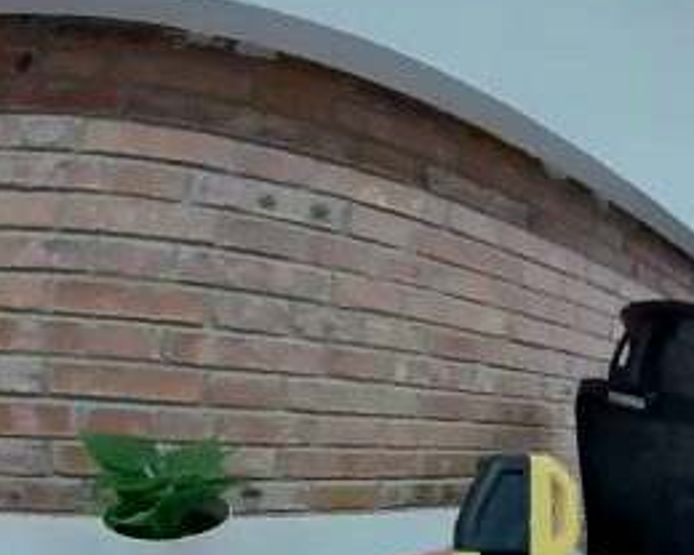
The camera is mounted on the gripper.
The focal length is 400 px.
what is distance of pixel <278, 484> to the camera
26.0 in
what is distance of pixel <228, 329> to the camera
26.7 in
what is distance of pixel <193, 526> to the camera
11.9 in
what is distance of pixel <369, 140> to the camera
30.3 in
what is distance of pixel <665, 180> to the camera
31.5 in
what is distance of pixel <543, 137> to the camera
28.8 in
